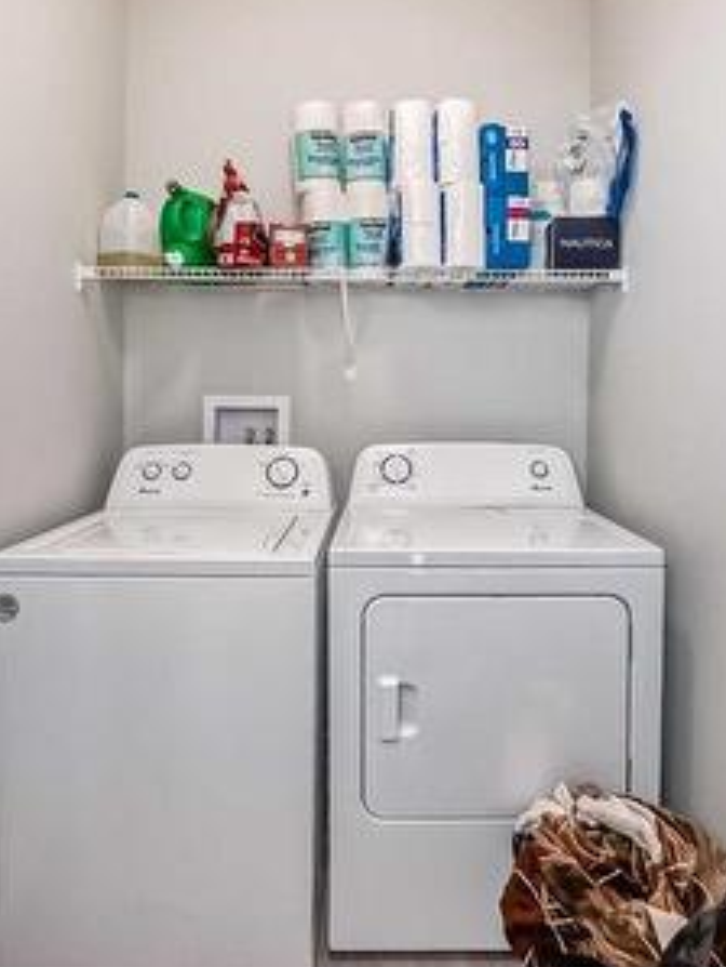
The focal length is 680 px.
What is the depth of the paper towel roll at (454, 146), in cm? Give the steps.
Opposite edges: (455, 97), (457, 183)
True span ~ 24.1 cm
Apparent span = sqrt((457 - 455)**2 + (183 - 97)**2) = 86 px
Distance = focal length * true span / apparent span = 680 * 24.1 / 86 = 190.6 cm
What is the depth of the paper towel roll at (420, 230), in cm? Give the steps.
Opposite edges: (418, 180), (420, 269)
True span ~ 24.8 cm
Apparent span = sqrt((420 - 418)**2 + (269 - 180)**2) = 89 px
Distance = focal length * true span / apparent span = 680 * 24.8 / 89 = 189.5 cm
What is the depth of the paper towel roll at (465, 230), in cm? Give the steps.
Opposite edges: (462, 180), (463, 269)
True span ~ 24.9 cm
Apparent span = sqrt((463 - 462)**2 + (269 - 180)**2) = 89 px
Distance = focal length * true span / apparent span = 680 * 24.9 / 89 = 190.2 cm
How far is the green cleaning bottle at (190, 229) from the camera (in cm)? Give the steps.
Opposite edges: (178, 181), (176, 268)
True span ~ 25.4 cm
Apparent span = sqrt((178 - 176)**2 + (268 - 181)**2) = 87 px
Distance = focal length * true span / apparent span = 680 * 25.4 / 87 = 198.5 cm
